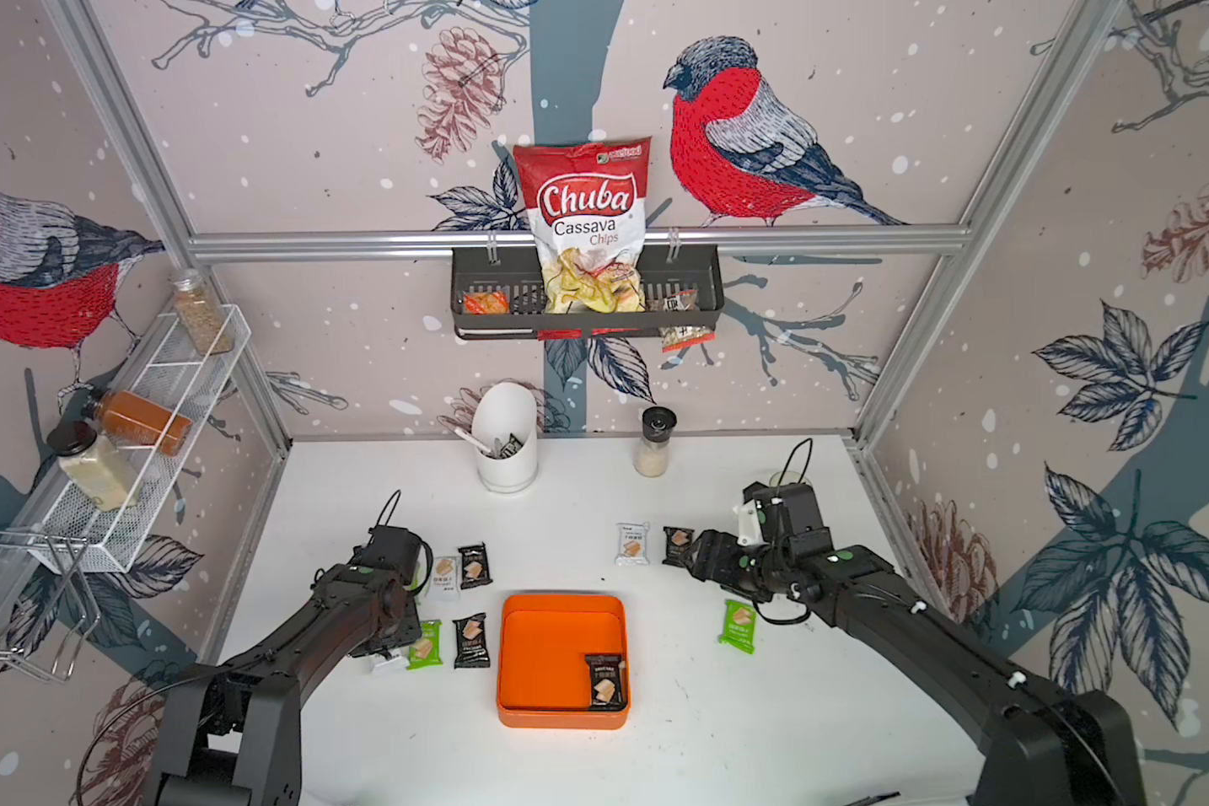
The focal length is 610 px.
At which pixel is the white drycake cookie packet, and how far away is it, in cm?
(634, 536), 105.4 cm
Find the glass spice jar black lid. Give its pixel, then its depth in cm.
(652, 455), 113.4 cm
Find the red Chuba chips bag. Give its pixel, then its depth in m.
(587, 200), 0.818 m
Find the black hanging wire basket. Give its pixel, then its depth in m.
(496, 293), 0.918 m
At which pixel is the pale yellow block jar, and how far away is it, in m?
(88, 458), 0.656 m
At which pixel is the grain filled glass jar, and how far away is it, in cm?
(211, 335), 86.3 cm
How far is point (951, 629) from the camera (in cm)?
52.2
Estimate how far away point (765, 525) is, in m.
0.697
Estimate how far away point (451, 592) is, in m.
0.995
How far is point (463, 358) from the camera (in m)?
1.141
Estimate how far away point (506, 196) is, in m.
0.929
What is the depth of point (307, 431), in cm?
125.3
